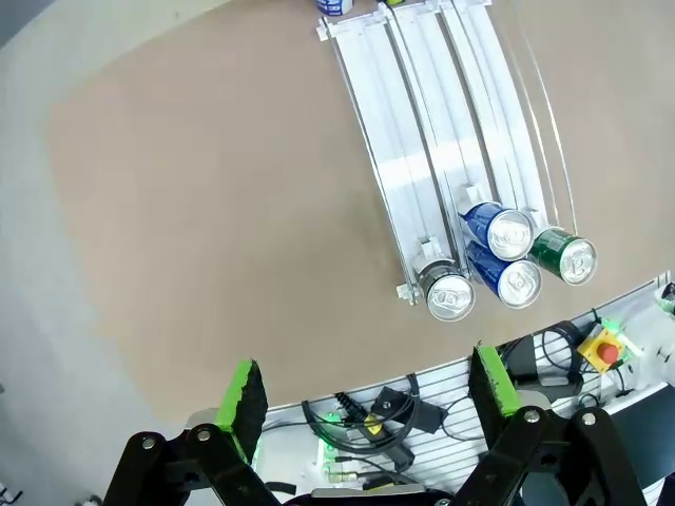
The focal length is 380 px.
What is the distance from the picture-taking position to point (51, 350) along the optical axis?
1010 mm

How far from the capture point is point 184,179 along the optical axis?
1.624ft

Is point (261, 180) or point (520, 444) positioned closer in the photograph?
point (520, 444)

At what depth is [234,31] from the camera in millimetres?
444

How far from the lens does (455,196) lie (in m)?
0.477

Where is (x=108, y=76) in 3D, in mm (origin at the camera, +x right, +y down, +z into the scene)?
(-348, -277, 463)

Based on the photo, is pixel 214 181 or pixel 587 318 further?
pixel 587 318

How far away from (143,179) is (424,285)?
1.345 feet

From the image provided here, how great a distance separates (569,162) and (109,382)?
1360 mm

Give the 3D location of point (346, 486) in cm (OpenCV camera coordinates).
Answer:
(2.1, 48.6, 71.3)

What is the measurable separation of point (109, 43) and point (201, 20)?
0.185 meters

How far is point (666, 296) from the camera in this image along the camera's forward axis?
25.10 inches

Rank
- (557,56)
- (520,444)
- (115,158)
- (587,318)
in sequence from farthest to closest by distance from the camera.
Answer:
(587,318), (115,158), (557,56), (520,444)

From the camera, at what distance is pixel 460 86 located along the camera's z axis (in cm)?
44.4

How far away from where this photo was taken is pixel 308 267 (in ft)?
1.693

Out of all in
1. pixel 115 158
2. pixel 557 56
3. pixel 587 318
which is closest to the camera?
pixel 557 56

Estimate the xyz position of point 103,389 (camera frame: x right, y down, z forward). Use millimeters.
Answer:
(-793, 449, 1082)

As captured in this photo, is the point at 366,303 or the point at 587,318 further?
the point at 587,318

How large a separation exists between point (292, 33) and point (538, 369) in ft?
2.480

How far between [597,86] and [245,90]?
511 mm

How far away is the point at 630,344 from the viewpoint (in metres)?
0.616

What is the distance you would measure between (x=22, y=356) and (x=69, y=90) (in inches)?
44.87

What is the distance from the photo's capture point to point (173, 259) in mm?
523
